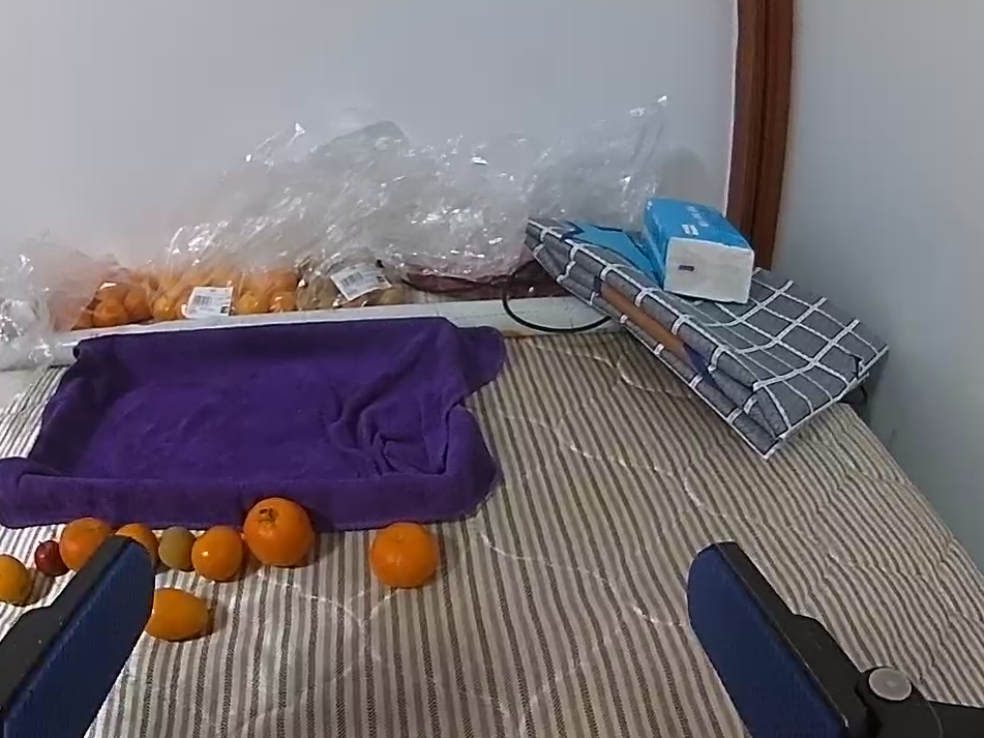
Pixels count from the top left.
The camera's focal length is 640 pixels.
Any idea how wide the large orange at (277, 528) is? Measure in centimeters. Use a full sentence.

The span of the large orange at (277, 528) from edge to edge is 4.4 centimetres.

which one closer to camera, the blue-white box or the large orange at (277, 528)? Use a full sentence.

Of the blue-white box and the large orange at (277, 528), the one in front from the camera's view is the large orange.

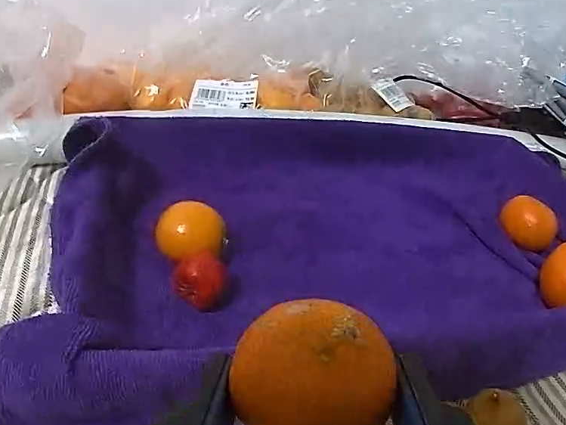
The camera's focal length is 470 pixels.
Any idea how wide the small red fruit at (199, 277) is? Measure in centimeters. Use a full sentence.

The span of the small red fruit at (199, 277) from edge to edge is 2.4 centimetres.

which one closer to camera, the large orange at (313, 365) or the small red fruit at (199, 277)? Use a full sentence.

Of the large orange at (313, 365) and the small red fruit at (199, 277), the one in front from the camera's view is the large orange.

